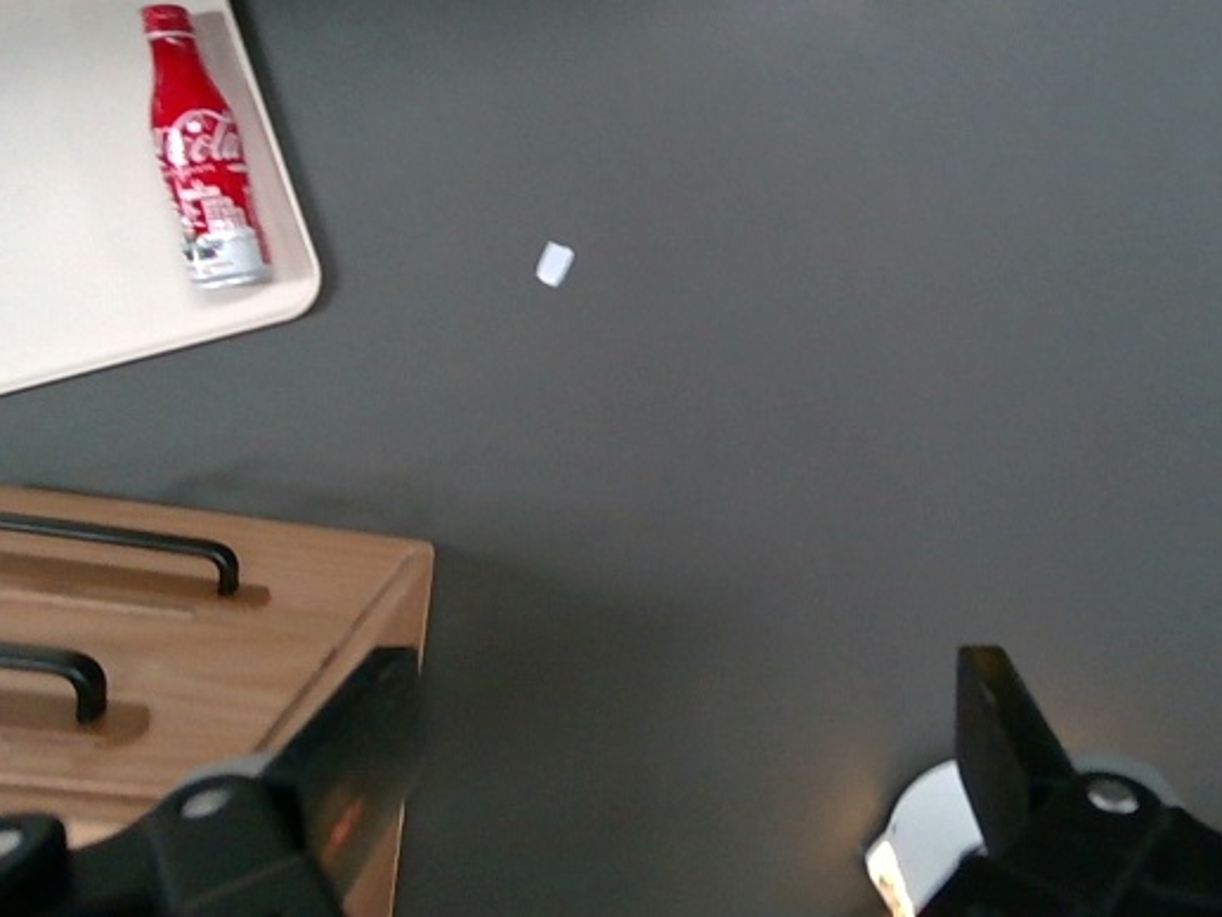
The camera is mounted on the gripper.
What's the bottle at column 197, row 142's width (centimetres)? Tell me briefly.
The bottle at column 197, row 142 has a width of 5.3 cm.

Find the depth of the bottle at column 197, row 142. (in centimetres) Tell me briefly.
The bottle at column 197, row 142 is at a depth of 61.2 cm.

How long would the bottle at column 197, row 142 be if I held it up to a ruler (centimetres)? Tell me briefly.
The longest side of the bottle at column 197, row 142 is approximately 19.1 cm.

